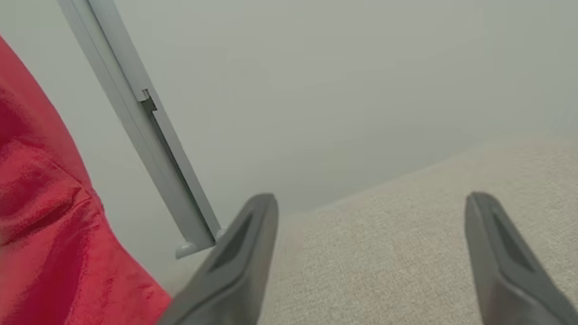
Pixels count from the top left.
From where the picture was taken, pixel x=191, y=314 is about 3.1 in away.
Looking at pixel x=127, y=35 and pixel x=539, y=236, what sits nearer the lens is pixel x=539, y=236.
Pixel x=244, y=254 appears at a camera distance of 3.5 in.
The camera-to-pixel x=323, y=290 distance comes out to 13.4 in.
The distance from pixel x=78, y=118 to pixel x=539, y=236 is 26.3 in.
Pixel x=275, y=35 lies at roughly 28.6 in from the camera.
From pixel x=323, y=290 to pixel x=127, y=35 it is 20.9 in.
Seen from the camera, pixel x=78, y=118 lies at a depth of 29.6 in.
